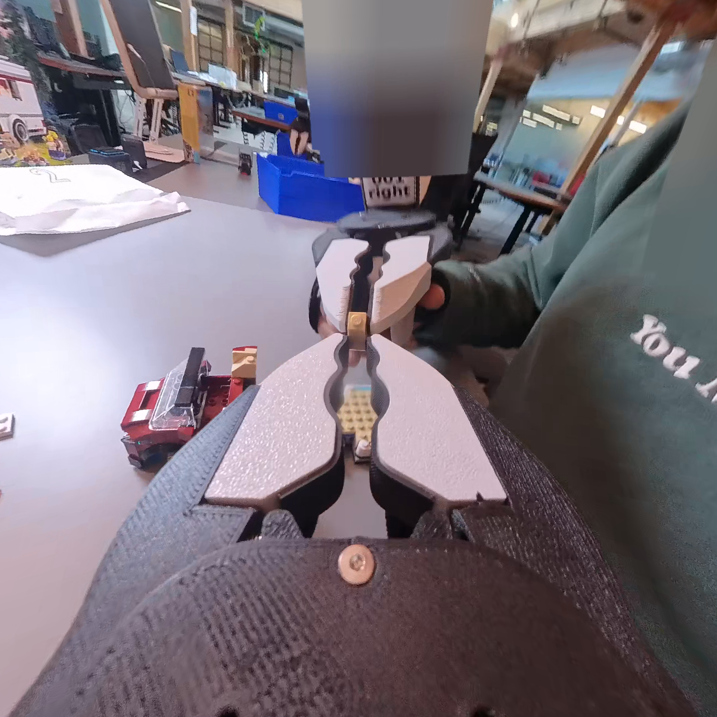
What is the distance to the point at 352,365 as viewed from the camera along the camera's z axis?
31.3 centimetres

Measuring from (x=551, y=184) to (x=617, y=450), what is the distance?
20.761 feet

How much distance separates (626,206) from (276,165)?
868 mm

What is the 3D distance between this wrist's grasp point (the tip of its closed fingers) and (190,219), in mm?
518

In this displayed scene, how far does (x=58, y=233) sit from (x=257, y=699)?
0.540 meters

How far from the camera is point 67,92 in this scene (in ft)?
8.373

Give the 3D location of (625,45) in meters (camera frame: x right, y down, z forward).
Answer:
(4.039, -4.728, 4.548)

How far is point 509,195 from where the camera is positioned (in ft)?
9.767

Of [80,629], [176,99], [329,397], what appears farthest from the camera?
[176,99]

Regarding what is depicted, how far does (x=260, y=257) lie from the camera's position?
0.464m

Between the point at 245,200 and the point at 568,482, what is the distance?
88.6 cm

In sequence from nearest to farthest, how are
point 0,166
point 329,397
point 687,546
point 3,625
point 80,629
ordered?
point 80,629, point 329,397, point 3,625, point 687,546, point 0,166

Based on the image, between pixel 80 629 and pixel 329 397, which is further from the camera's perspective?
pixel 329 397

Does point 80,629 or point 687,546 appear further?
point 687,546

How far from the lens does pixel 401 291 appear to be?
0.148 metres

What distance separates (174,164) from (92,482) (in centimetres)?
105.2

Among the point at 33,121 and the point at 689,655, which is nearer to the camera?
the point at 689,655

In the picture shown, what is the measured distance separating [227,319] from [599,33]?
7772mm

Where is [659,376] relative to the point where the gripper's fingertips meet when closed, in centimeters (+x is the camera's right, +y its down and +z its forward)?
(17.4, 2.0, 2.9)

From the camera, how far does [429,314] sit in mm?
311

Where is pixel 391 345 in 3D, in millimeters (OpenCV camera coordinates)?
(13, -5, 117)

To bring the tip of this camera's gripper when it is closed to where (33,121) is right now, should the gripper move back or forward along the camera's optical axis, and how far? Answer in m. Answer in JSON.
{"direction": "forward", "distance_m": 0.308}

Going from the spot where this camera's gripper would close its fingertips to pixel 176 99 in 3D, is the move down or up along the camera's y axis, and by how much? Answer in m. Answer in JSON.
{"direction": "up", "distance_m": 0.832}

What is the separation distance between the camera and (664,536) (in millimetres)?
158

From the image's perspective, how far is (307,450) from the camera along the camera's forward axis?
0.074 metres

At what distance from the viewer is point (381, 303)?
5.55 inches

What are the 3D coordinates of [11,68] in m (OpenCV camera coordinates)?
(-0.478, -0.399, 0.414)
